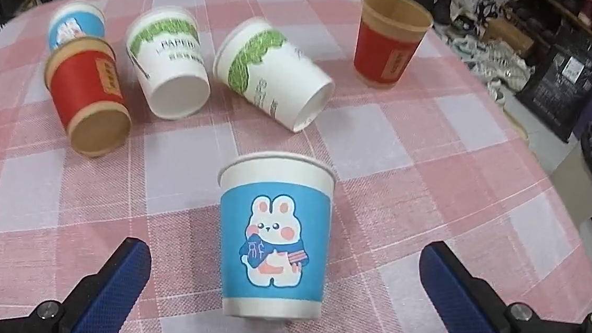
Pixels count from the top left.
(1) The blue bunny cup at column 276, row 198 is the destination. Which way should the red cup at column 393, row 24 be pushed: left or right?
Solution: left
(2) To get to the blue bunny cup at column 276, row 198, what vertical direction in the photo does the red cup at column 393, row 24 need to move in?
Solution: down
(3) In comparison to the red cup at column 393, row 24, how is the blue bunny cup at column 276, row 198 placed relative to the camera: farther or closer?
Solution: closer
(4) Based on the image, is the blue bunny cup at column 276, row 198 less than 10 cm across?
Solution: yes
